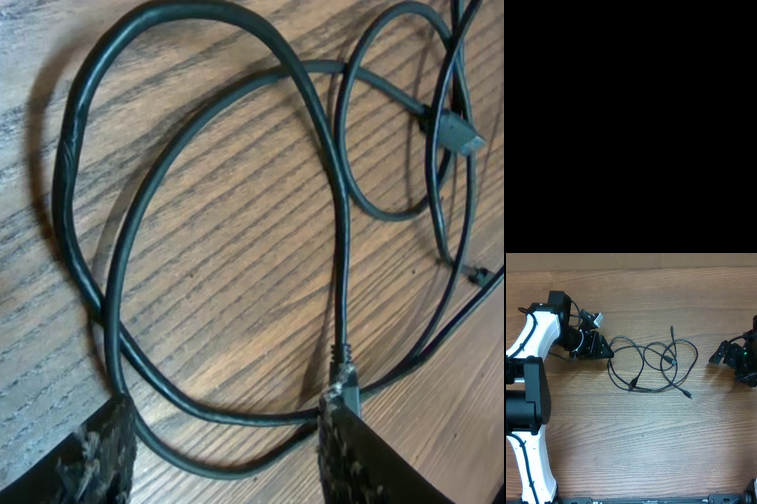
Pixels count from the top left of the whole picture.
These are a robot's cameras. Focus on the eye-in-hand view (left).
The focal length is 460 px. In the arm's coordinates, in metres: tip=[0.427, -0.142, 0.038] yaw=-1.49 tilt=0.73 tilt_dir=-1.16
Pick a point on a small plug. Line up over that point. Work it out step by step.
Small plug: at (460, 136)
Going straight down, the gripper lands at: (124, 347)
Error right in the picture ≈ 0.172 m
Error up in the picture ≈ 0.060 m
Picture right, in the arm's axes = (cos(yaw), sin(yaw)) = (cos(-1.49), sin(-1.49)) = (0.081, -0.997)
Picture up, in the arm's axes = (-sin(yaw), cos(yaw)) = (0.997, 0.081)
Move = error right × picture right + error up × picture up = 0.172 × (0.081, -0.997) + 0.060 × (0.997, 0.081) = (0.074, -0.167) m
Target = tip + move = (0.427, -0.142) + (0.074, -0.167) = (0.501, -0.309) m
Distance to move = √(0.074² + (-0.167)²) = 0.183 m
Lined up to begin with (within 0.02 m)? 0.183 ≥ 0.02, so no
